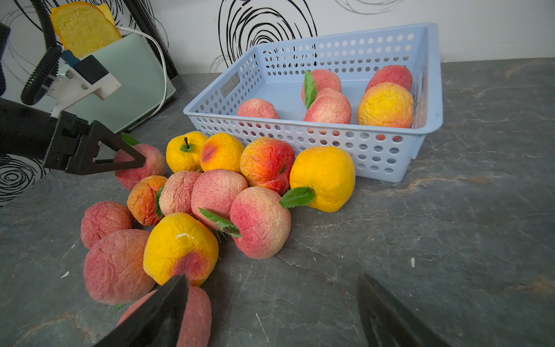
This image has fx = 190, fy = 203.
1. Cutting the photo along a vertical line between the leaf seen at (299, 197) and the orange peach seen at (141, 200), which half, right or left, would the orange peach end up in?
left
2. If the robot visits the orange peach first and then the leaf, which way does it travel between them, left or right?
right
